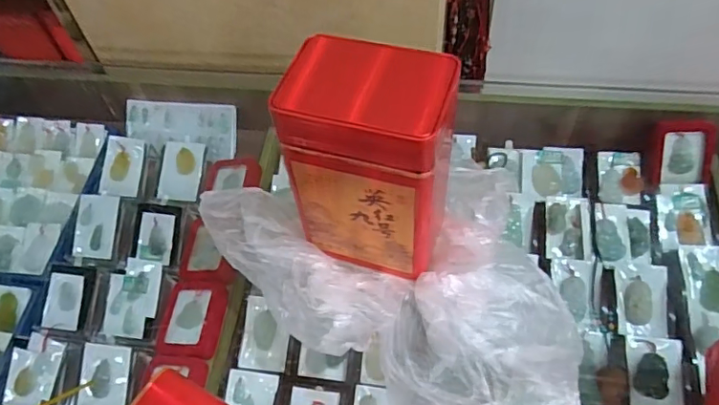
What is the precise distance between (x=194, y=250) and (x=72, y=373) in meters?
0.18

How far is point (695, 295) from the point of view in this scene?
587 millimetres

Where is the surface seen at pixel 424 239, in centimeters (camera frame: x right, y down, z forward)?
(5.9, 3.4, 48.8)

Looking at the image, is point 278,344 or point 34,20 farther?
point 34,20

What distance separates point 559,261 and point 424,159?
0.32 meters

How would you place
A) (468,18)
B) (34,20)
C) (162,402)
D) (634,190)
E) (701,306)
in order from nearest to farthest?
(162,402)
(701,306)
(634,190)
(468,18)
(34,20)

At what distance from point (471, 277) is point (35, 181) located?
0.61 metres

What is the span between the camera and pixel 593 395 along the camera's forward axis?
0.55 metres

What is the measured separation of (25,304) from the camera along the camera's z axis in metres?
0.63

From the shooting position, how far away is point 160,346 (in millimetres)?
608

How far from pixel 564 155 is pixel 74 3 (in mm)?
857

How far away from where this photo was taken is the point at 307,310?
1.563 feet

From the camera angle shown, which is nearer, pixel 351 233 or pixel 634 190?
pixel 351 233

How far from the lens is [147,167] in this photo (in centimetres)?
72.2

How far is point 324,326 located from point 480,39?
75.8cm

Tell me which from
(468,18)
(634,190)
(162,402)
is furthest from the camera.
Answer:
(468,18)

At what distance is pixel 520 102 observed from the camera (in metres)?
0.71

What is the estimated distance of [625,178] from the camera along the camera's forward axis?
0.67 metres

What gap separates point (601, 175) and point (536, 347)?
30.0 centimetres

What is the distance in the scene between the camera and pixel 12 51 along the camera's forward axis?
118.2 cm

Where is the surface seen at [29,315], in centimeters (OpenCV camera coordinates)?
(-38.4, 13.2, 62.1)

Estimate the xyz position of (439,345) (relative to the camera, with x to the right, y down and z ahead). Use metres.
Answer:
(0.071, 0.127, 0.476)
